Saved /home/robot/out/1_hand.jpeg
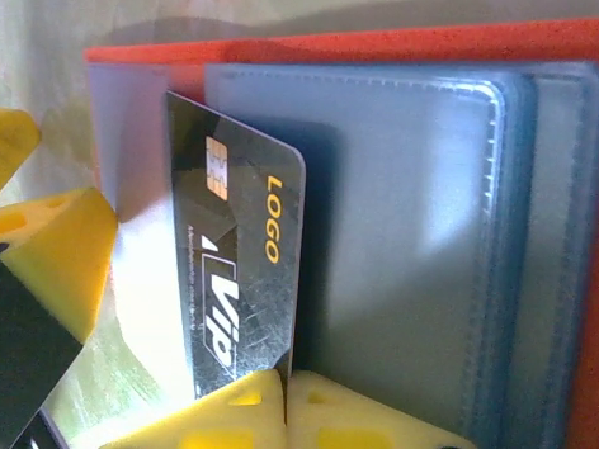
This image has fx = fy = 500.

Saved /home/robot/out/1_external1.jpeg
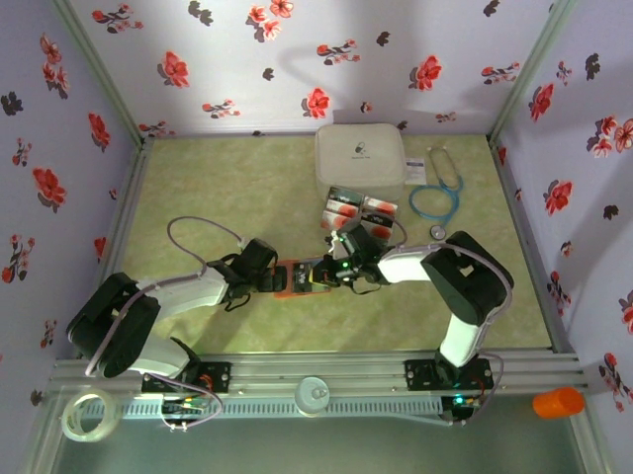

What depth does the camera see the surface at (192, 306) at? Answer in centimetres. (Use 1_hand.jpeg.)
12.2 cm
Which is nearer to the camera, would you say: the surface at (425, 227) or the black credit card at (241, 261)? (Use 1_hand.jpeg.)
the surface at (425, 227)
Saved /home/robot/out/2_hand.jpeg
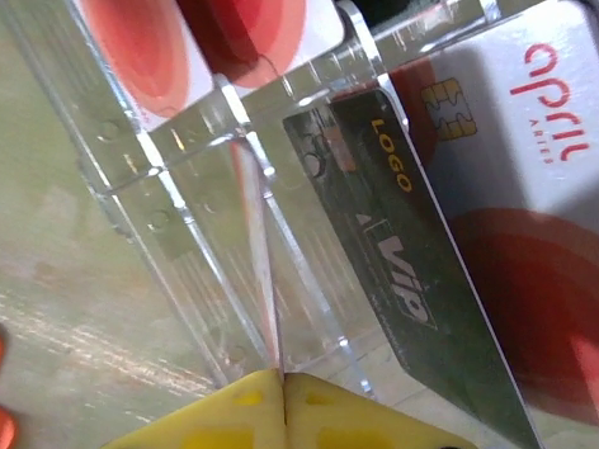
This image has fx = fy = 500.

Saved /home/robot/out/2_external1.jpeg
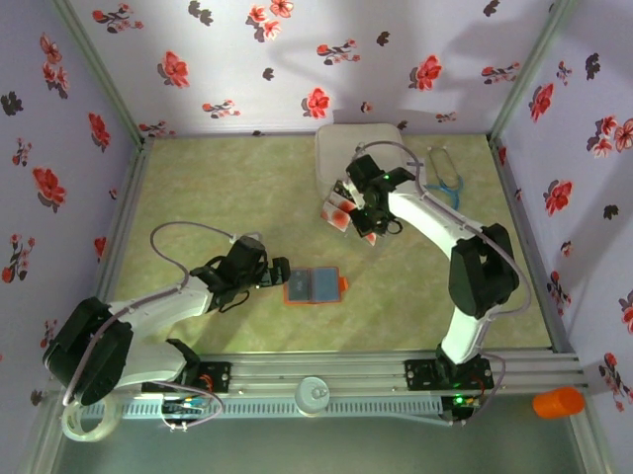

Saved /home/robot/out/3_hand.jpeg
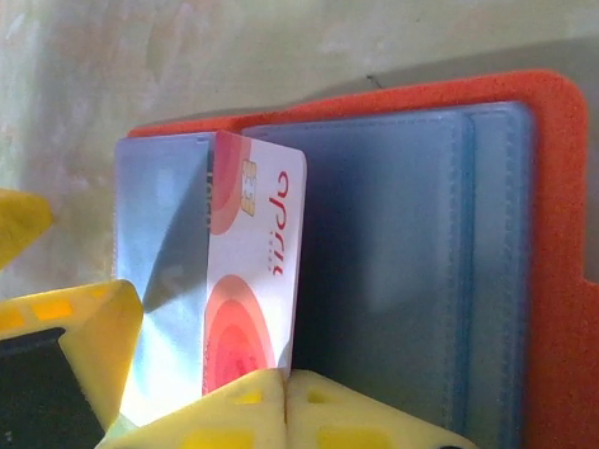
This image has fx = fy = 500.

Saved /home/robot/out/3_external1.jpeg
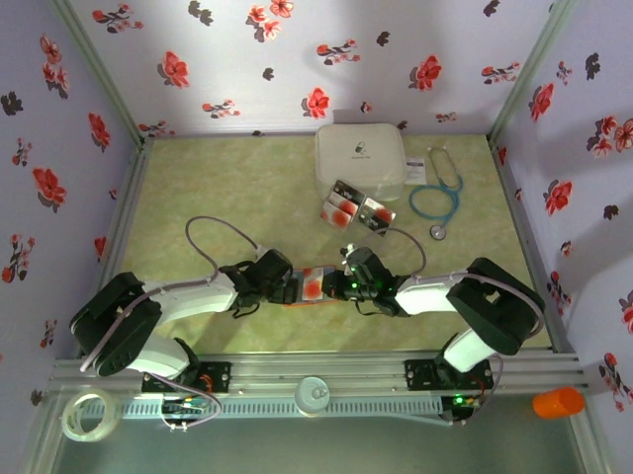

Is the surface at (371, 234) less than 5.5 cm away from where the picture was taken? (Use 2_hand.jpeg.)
nope
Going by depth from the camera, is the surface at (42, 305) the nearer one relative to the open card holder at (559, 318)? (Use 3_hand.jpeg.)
nope
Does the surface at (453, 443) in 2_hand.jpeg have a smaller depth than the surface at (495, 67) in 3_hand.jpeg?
yep
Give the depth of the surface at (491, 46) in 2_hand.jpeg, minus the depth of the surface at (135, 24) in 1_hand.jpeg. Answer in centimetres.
-4.7 cm
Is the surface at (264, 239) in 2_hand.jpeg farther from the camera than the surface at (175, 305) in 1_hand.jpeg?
yep
